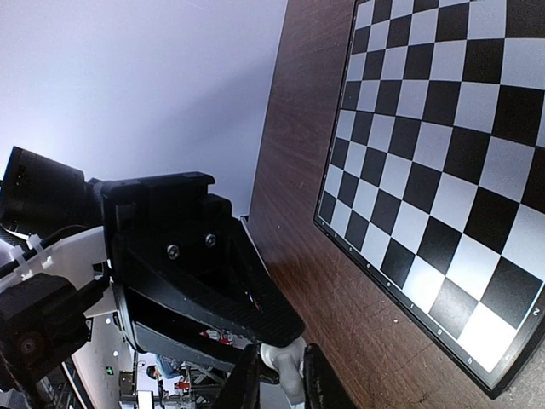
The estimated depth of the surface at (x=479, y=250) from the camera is 142 millimeters.
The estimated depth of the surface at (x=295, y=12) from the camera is 498 millimeters.
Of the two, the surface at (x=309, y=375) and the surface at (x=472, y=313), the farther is the surface at (x=472, y=313).
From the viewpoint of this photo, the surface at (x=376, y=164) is 244 millimeters away.
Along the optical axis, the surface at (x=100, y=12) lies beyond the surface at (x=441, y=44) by 306 millimeters.
